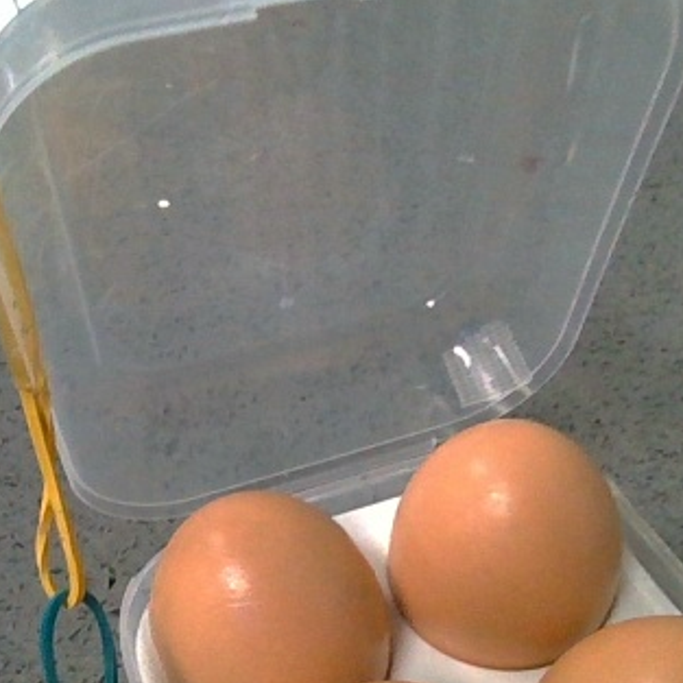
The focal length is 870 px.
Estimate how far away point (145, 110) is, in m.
0.113
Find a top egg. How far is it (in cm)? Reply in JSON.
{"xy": [507, 522], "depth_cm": 14.5}
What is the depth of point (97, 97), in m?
0.104
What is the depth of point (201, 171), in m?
0.130
